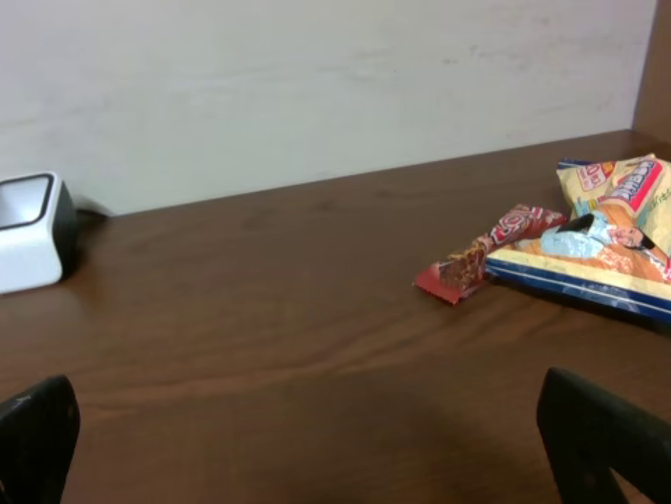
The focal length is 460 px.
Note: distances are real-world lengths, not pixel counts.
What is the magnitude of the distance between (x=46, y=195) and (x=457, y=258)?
16.29 inches

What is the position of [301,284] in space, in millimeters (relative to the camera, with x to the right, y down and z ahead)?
(-32, 30, 411)

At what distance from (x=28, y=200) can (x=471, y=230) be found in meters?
0.457

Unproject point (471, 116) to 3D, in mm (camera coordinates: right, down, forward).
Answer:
(173, -172, 592)

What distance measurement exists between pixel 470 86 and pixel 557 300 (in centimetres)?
31.9

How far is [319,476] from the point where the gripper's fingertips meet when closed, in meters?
0.185

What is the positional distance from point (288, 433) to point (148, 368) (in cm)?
12.8

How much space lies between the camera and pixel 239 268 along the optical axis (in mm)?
442

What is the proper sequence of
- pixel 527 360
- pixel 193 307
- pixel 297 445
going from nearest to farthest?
pixel 297 445, pixel 527 360, pixel 193 307

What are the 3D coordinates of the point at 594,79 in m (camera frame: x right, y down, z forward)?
(0.328, -0.219, 0.597)

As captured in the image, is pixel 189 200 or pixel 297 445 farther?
pixel 189 200

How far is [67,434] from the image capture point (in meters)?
0.086

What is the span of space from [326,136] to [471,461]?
1.364ft

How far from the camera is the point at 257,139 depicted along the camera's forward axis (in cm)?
55.5

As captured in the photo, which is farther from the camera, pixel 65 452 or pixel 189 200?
pixel 189 200

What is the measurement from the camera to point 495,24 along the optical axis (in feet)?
1.768

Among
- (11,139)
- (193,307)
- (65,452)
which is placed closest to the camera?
(65,452)

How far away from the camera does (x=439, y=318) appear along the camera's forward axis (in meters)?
0.358

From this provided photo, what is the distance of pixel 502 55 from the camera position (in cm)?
55.9

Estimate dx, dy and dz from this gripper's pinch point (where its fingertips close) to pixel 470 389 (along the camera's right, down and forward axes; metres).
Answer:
(0.094, 0.054, 0.204)

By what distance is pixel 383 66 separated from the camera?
53.9 cm

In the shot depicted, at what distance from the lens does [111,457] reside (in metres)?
0.274

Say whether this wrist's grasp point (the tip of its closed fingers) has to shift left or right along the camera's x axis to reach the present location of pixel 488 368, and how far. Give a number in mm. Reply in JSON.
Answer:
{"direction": "right", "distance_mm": 109}

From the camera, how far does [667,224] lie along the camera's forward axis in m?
0.381

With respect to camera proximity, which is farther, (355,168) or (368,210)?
(355,168)

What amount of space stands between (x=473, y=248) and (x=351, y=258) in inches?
4.45

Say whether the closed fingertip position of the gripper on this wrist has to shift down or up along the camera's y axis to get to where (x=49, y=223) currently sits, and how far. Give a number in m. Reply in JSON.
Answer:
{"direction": "up", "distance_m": 0.063}
